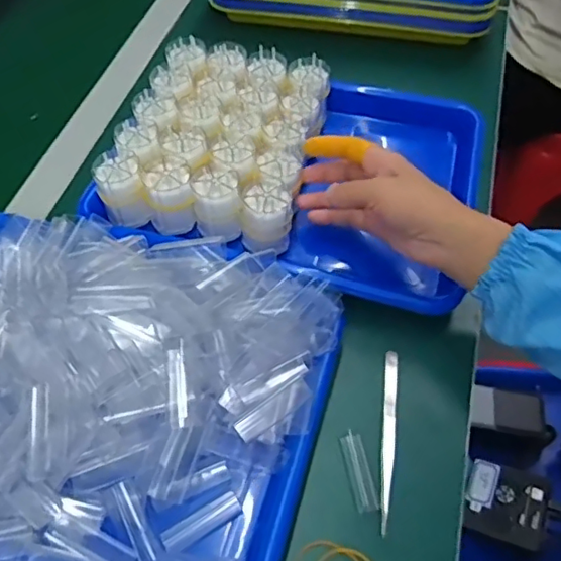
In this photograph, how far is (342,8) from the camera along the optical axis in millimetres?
716

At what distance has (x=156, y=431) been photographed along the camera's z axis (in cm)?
39.1

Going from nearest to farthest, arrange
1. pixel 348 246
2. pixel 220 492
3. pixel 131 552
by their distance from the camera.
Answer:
pixel 131 552 < pixel 220 492 < pixel 348 246

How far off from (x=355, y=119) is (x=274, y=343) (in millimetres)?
308

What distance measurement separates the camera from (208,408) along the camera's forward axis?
404 millimetres

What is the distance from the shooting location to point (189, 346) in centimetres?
40.8

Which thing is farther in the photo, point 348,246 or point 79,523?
point 348,246

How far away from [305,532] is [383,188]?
0.821ft

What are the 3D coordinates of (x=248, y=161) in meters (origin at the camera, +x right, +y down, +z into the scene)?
(-0.027, -0.100, 0.490)

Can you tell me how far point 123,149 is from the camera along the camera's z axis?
1.622 ft

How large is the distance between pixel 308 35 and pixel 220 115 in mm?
293

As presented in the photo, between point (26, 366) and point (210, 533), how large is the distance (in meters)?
0.16

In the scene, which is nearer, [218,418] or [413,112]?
[218,418]

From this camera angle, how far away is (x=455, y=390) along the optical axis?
0.44 meters

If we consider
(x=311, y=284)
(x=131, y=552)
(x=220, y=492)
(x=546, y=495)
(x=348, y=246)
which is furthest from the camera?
(x=546, y=495)

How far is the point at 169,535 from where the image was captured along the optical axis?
0.37 meters

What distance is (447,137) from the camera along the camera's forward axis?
598 mm

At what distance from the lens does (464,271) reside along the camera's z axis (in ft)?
1.39

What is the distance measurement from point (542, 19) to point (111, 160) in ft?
2.65

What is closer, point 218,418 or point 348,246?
point 218,418

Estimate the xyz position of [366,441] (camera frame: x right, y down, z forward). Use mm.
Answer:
(63, 117, 422)

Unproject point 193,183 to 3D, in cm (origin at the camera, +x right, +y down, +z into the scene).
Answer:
(-7.0, -7.8, 46.8)

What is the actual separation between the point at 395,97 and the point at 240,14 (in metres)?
0.26
